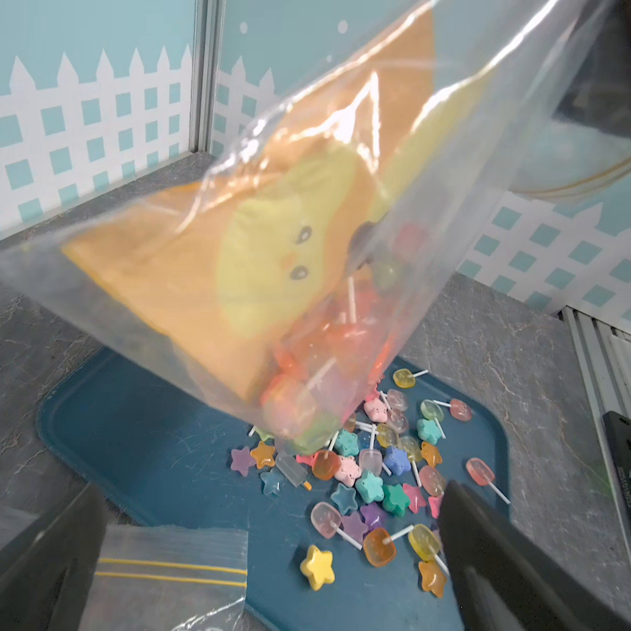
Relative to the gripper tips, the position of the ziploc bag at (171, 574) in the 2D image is lower.
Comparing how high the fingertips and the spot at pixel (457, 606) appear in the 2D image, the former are higher.
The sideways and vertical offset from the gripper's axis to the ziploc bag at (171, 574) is 5.3 cm left and 11.9 cm down.
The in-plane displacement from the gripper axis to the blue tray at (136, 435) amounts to 11.1 cm left and 13.5 cm down.
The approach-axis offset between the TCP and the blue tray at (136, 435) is 15.5 cm.
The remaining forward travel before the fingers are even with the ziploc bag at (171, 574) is 4.6 cm.
